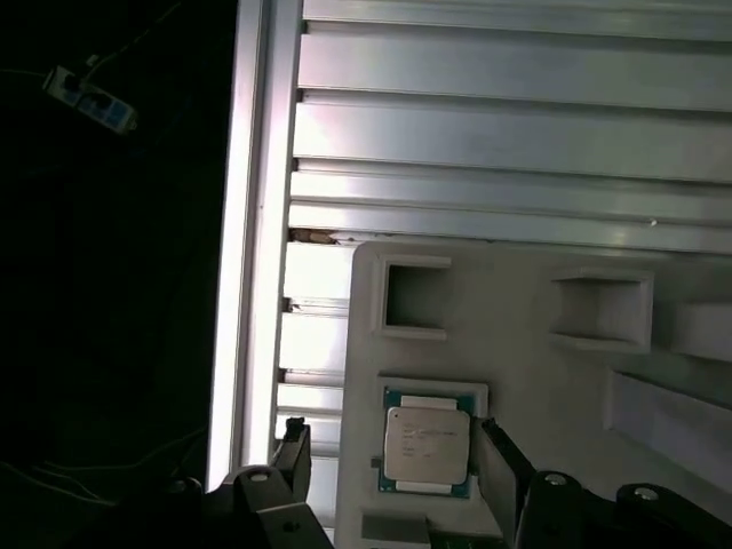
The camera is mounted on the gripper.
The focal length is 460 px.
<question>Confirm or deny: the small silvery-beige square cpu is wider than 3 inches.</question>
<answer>No.</answer>
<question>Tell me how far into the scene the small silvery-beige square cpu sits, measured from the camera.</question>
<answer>9.1 inches.</answer>
